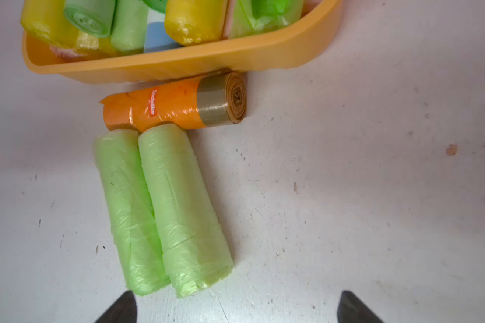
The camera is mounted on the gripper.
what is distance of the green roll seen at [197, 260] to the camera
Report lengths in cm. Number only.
20

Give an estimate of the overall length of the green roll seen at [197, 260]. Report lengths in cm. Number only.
14

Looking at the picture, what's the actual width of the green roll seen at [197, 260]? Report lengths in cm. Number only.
5

